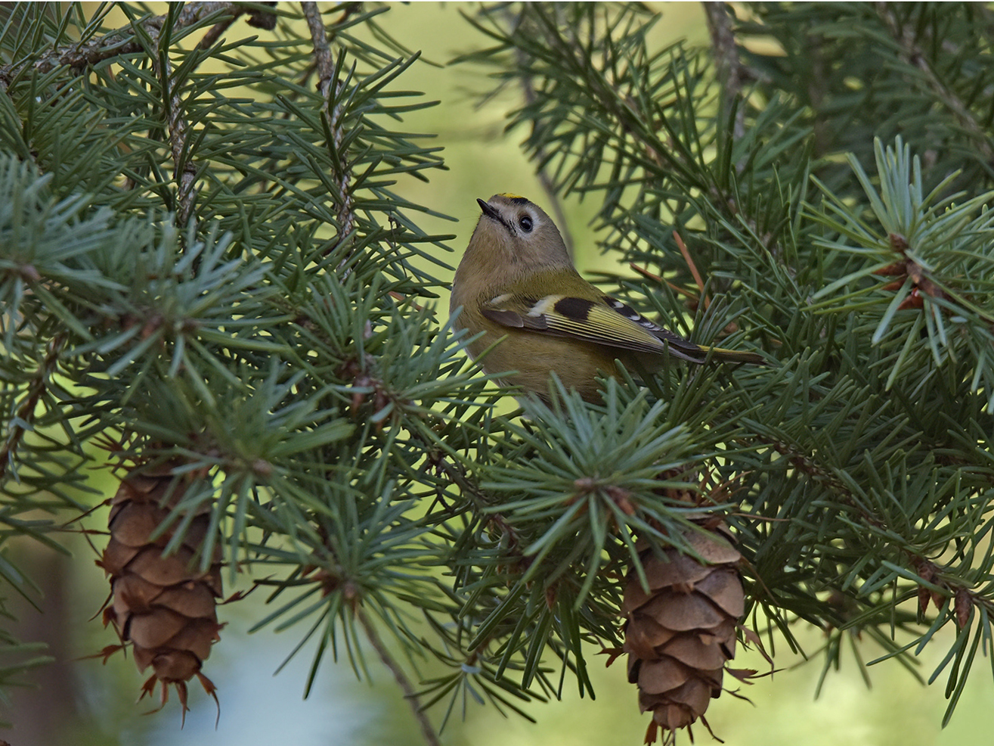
Input: Give the depth of the spot at pixel 803,340 relative to the camera.
Output: 42.2 cm.
Input: How far does the hanging pine cone near 161,585 lie from the point of view of this shot?
Output: 33.2 cm.
Input: Camera-to-spot at pixel 160,268 range?
Output: 32.1 cm.
Input: Please compute the straight-line distance between the hanging pine cone near 161,585 and the spot at pixel 160,268.
Output: 8.0 cm.
Input: The spot at pixel 192,429 is how far from the camera?
Output: 33.0 cm.
Input: How far into the scene is the spot at pixel 199,593, counting from the camera?
Output: 33.5 cm.
Input: So how far is the spot at pixel 803,340 from the spot at pixel 192,429?
Output: 20.3 cm.
